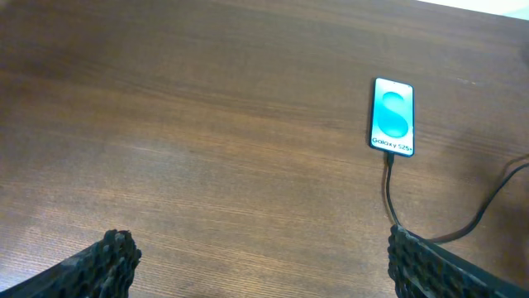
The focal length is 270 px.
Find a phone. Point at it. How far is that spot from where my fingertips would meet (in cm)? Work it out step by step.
Where the fingertips would meet: pixel (262, 244), depth: about 9.5 cm
Phone: pixel (392, 139), depth: about 45.7 cm
Forward = object depth - fingertip depth = 45.7 - 9.5 = 36.2 cm
Right of the fingertips: about 21.8 cm
Down from the fingertips: about -5.1 cm
Straight-line distance = sqrt(forward^2 + right^2 + down^2) = sqrt(36.2^2 + 21.8^2 + (-5.1)^2) = 42.6 cm
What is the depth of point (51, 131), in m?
0.41
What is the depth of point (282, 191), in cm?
40.5
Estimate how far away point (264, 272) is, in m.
0.35
